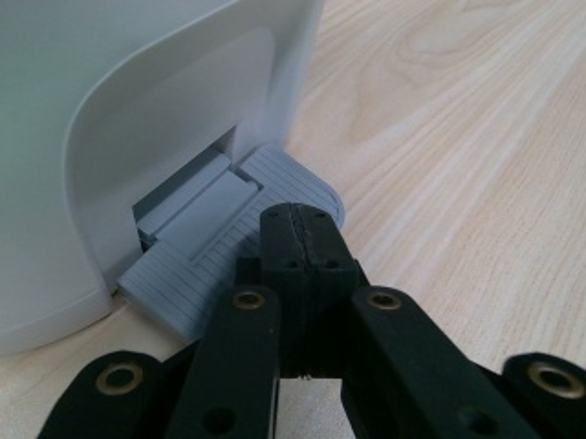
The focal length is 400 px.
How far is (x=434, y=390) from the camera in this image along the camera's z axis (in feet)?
0.172

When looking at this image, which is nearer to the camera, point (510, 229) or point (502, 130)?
point (510, 229)

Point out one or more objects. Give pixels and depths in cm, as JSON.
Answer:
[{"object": "grey pedal", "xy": [218, 247], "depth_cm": 11.2}]

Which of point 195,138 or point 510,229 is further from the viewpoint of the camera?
point 510,229

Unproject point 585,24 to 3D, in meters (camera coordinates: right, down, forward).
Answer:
(0.193, -0.130, 0.281)

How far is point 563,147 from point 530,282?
8.6 cm

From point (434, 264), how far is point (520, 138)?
0.093 metres

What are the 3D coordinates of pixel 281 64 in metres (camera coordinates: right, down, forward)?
(-0.003, -0.042, 0.107)

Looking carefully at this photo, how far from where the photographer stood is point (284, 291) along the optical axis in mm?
77

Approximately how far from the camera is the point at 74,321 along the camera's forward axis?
9.5 centimetres

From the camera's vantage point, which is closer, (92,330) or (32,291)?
(32,291)

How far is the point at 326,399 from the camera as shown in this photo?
0.343 ft

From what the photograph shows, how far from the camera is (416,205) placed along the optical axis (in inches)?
6.03

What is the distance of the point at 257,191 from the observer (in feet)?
0.412

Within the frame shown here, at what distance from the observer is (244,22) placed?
0.075m

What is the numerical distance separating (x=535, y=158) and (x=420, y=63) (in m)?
0.076

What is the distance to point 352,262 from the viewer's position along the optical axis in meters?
0.080

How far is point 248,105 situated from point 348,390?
0.249 ft
